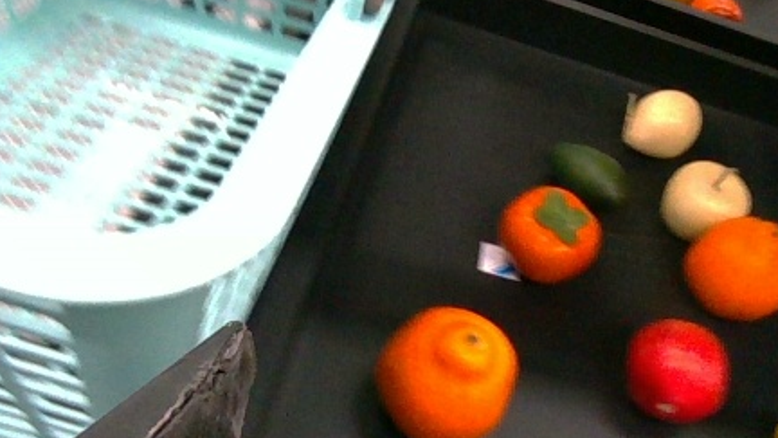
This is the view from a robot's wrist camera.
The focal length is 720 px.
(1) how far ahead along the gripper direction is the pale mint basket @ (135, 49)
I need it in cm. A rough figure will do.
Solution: The pale mint basket @ (135, 49): 37 cm.
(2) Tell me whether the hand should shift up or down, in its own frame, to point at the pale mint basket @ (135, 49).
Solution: You'd move down.
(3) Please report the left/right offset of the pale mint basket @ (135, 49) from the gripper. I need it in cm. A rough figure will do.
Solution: Just about 23 cm to the left.
